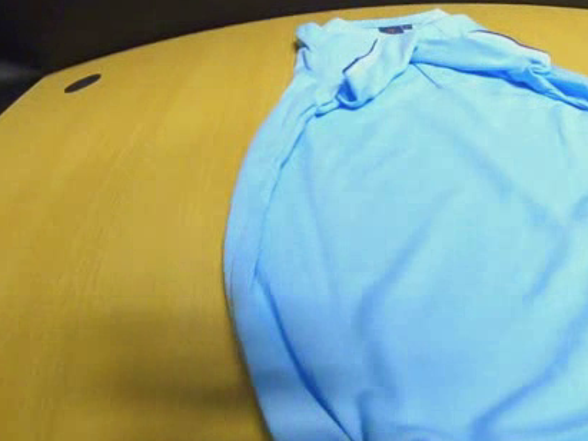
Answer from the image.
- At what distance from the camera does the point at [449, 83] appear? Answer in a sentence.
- The point at [449, 83] lies at roughly 33.2 centimeters from the camera.
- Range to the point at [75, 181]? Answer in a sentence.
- Along the camera's viewing axis, the point at [75, 181] is 32.1 centimeters out.
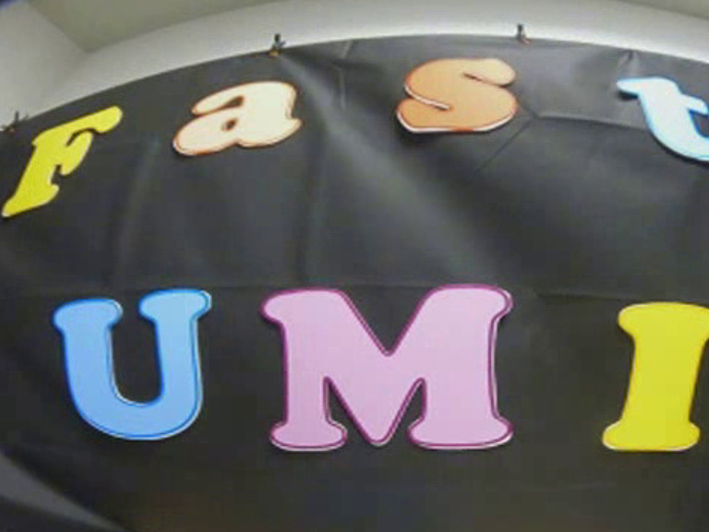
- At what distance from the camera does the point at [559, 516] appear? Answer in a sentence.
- The point at [559, 516] lies at roughly 57.2 centimeters from the camera.
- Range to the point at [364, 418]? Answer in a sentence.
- Along the camera's viewing axis, the point at [364, 418] is 64.7 centimeters out.
